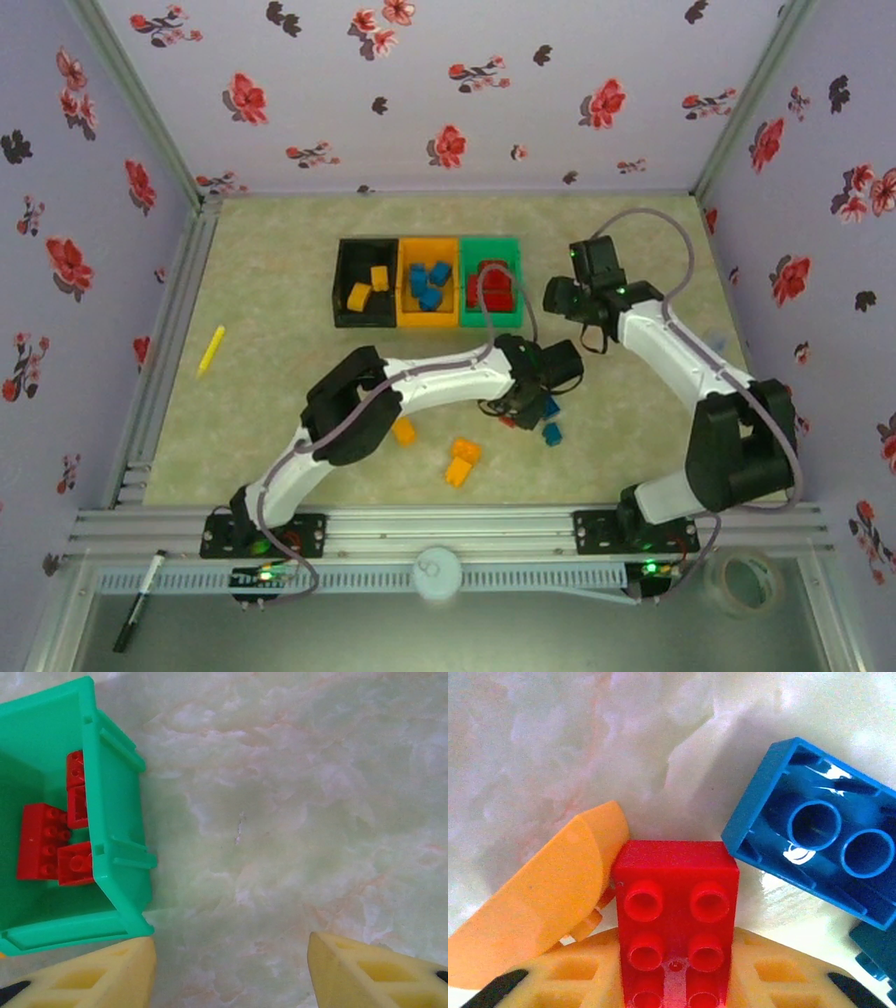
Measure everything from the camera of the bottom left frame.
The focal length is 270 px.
<question>How far away from the viewer does the green bin @ [119, 812] sit? Use centimetres.</question>
<answer>19.4 cm</answer>
<question>What is the depth value of pixel [427, 903]? Use centimetres.</question>
<answer>19.1 cm</answer>
<question>Estimate depth: pixel [221, 943]. Use centimetres.</question>
<answer>21.4 cm</answer>
<question>Depth reading at pixel [253, 773]? Use centimetres.</question>
<answer>23.3 cm</answer>
<question>in the picture how much farther away pixel [419, 932] is than pixel [402, 964]
Use centimetres.</question>
<answer>12.2 cm</answer>
